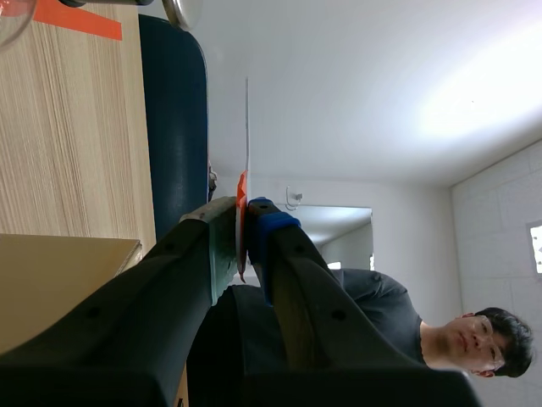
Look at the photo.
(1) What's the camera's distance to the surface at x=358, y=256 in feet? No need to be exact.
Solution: 10 feet or so.
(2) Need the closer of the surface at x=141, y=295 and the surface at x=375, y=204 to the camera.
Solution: The surface at x=141, y=295.
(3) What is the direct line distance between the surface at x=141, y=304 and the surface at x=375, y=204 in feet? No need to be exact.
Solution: 10 feet
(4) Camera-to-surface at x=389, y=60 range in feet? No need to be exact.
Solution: Its depth is about 5 feet.
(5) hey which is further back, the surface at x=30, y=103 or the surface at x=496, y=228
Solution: The surface at x=496, y=228 is deeper.
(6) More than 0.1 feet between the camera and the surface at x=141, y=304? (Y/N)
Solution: Y
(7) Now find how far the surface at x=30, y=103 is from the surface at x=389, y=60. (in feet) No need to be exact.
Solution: I get 5 feet.
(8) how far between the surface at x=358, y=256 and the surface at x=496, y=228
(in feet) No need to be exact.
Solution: Close to 4 feet.
